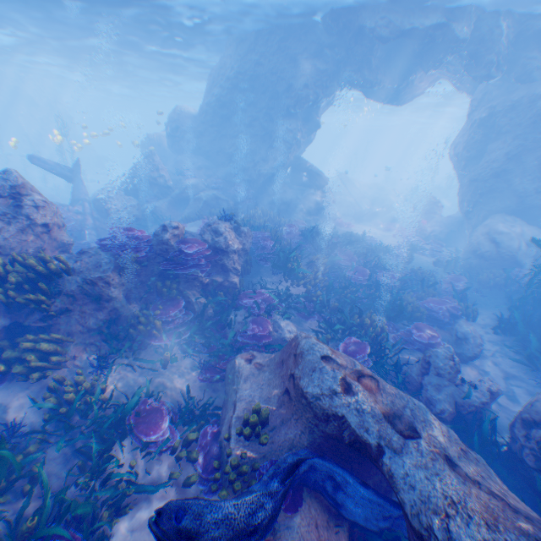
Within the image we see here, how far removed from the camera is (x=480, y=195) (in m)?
16.2

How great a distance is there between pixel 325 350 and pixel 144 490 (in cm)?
429

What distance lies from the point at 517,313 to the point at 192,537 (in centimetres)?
1320

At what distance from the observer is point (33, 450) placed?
519 cm

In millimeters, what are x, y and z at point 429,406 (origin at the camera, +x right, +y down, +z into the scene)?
(3877, 3301, 6582)

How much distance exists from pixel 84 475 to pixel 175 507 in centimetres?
332

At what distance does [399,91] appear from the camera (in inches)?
732

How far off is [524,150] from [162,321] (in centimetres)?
1963

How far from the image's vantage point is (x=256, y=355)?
7.05m

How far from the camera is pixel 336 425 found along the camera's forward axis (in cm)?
470

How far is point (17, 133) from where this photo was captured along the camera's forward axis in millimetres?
38344

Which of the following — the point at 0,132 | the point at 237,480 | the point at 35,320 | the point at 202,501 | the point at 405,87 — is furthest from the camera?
the point at 0,132

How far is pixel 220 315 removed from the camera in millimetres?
8508

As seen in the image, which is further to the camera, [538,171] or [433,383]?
[538,171]

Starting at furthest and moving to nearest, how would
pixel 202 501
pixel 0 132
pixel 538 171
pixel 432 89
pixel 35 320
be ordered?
pixel 0 132 > pixel 432 89 > pixel 538 171 > pixel 35 320 > pixel 202 501

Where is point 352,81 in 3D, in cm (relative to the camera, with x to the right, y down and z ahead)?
(513, -1176, 1684)

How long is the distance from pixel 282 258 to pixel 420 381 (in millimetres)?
6167

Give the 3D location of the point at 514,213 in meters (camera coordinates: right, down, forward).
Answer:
(14.15, -3.31, 15.70)

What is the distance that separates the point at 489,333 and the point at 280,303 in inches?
330

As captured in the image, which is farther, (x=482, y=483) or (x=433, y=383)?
(x=433, y=383)

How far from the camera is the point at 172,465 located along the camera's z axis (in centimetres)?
549

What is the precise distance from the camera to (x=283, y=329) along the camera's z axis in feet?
28.5

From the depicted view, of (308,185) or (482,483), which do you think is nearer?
(482,483)
